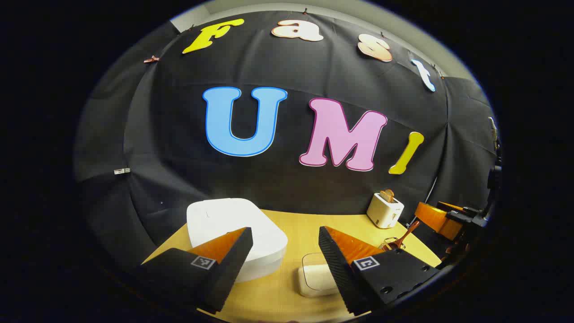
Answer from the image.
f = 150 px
<question>Looking at this photo, what's the depth of the white rice cooker located at (x=232, y=224) in centimeters? Leave out the unit.</question>
<answer>31.9</answer>
<question>Along the viewing direction, how far away is the white toaster located at (x=384, y=210) in centimeters? Leave out the unit.</question>
<answer>56.5</answer>
<question>I need the actual distance from the white rice cooker located at (x=232, y=224) to the white toaster located at (x=384, y=210), not the on-screen one. Use centimeters. Leave out the unit.</question>
<answer>68.1</answer>
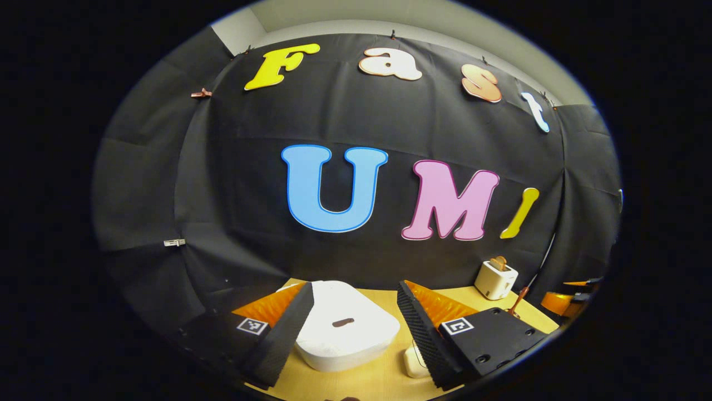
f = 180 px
<question>Looking at this photo, what's the depth of the white rice cooker located at (x=356, y=340) in centimeters? Leave out the unit.</question>
<answer>24.6</answer>
<question>Along the viewing direction, how far away is the surface at (x=426, y=210) in centimeters? Leave out the unit.</question>
<answer>53.8</answer>
<question>I need the actual distance from the toaster located at (x=495, y=279) to the white rice cooker located at (x=356, y=340), not the on-screen one. Use centimeters. Leave out the unit.</question>
<answer>67.1</answer>
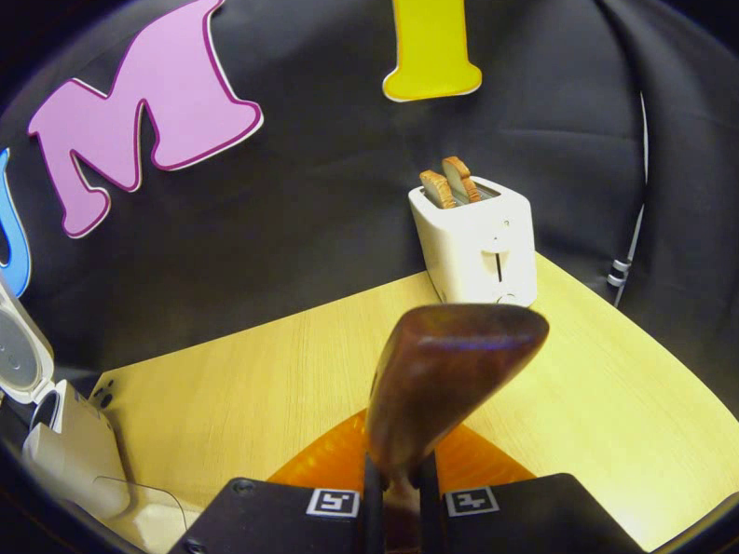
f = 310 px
<question>Looking at this photo, what's the depth of the wooden table located at (x=257, y=398) in centimeters? Leave out the unit.</question>
<answer>36.1</answer>
<question>Along the viewing direction, how far away is the surface at (x=385, y=266) in centimeters? Leave out the unit.</question>
<answer>50.3</answer>
<question>I need the actual distance from the surface at (x=590, y=438) to the white toaster located at (x=476, y=244), not the on-screen one. Use centimeters. Leave out the unit.</question>
<answer>25.7</answer>
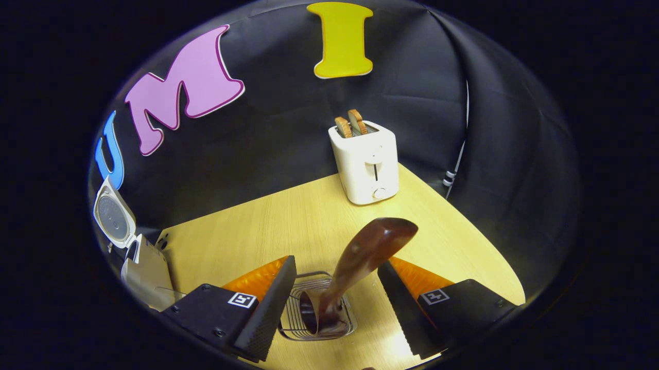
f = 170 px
<question>Looking at this photo, what's the depth of the pale wooden tabletop located at (x=268, y=226) in centimeters? Leave out the unit.</question>
<answer>38.2</answer>
<question>Along the viewing direction, how far away is the surface at (x=447, y=253) in centimeters? Leave out the unit.</question>
<answer>21.7</answer>
<question>I need the actual distance from the dark brown wooden spoon located at (x=361, y=256) to the pale wooden tabletop located at (x=268, y=226), not the on-screen one. Use centimeters. Leave out the unit.</question>
<answer>34.7</answer>
